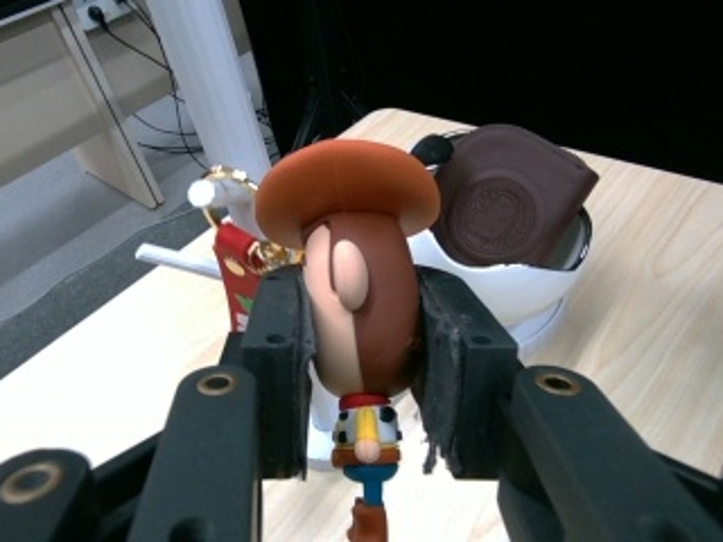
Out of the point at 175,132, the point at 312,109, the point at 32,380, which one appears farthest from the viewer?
the point at 175,132

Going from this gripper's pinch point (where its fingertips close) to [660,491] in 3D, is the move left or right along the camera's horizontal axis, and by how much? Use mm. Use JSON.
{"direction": "right", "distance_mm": 32}

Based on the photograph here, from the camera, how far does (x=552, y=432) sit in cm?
6.2

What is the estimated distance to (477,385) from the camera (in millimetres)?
78

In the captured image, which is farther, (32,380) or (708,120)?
(708,120)

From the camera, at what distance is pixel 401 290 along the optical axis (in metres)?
0.094

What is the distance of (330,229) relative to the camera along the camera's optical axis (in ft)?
0.319

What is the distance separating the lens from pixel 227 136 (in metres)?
0.152

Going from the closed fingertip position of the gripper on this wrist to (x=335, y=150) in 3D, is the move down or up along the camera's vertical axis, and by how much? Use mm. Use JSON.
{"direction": "up", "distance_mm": 30}

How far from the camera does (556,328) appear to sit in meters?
0.340

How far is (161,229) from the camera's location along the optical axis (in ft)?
5.457

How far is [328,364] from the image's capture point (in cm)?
9.0

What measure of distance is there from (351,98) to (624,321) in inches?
52.78

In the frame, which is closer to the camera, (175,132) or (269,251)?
(269,251)

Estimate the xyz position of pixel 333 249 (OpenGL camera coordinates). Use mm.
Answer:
(-6, 4, -93)

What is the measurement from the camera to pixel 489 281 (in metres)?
0.268

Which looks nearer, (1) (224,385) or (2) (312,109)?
(1) (224,385)

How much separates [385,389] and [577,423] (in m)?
0.036

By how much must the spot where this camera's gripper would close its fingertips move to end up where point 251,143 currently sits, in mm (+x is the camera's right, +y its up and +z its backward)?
(-36, 50, -45)

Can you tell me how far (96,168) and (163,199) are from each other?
1.152 ft

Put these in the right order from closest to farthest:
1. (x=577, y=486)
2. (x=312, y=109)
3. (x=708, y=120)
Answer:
(x=577, y=486), (x=708, y=120), (x=312, y=109)

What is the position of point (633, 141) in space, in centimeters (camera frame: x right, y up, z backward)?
(48.6, 23.3, -92.1)

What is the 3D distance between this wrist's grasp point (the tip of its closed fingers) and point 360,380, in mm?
27

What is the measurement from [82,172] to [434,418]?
228.8cm

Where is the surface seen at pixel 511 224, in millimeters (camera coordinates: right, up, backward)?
(93, 29, -315)

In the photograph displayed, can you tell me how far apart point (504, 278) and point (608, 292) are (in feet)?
0.433

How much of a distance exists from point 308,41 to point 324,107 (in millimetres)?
216
